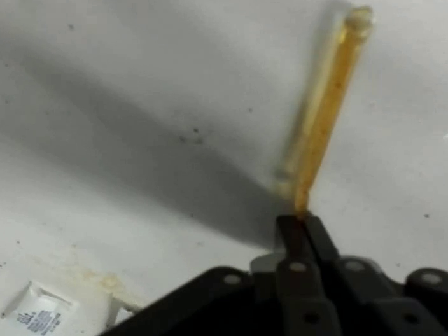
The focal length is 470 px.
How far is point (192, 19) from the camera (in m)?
0.134
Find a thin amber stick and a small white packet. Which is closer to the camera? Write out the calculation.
Thin amber stick: at (333, 93), depth ≈ 14.0 cm
Small white packet: at (42, 314), depth ≈ 21.8 cm
Depths: 14.0 < 21.8
Answer: thin amber stick
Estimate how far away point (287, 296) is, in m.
0.108
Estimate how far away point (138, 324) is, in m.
0.101
